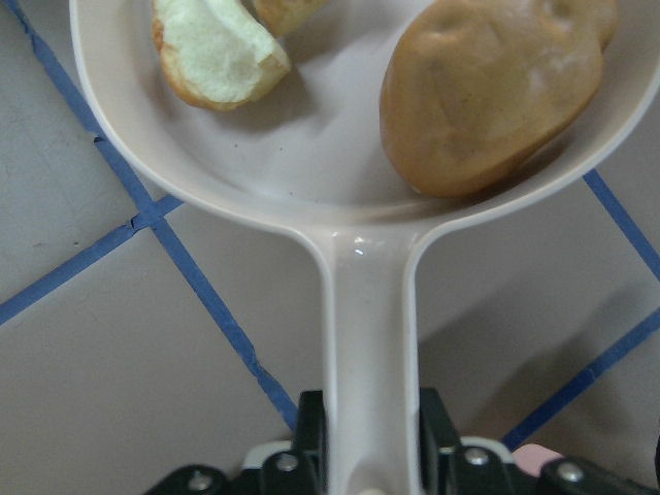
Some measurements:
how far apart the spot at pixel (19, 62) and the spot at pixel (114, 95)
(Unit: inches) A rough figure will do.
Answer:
approx. 8 in
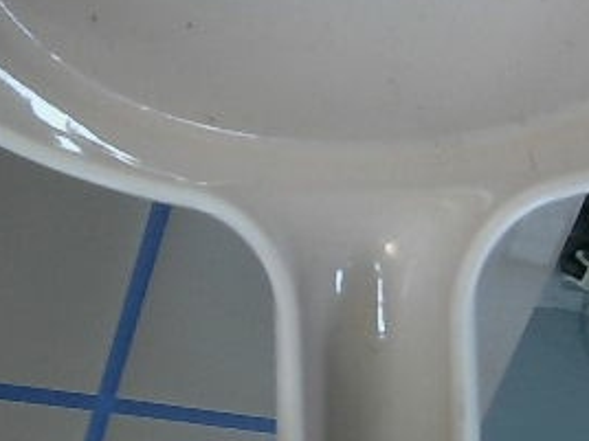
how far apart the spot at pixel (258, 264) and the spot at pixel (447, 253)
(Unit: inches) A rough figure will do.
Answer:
approx. 16 in
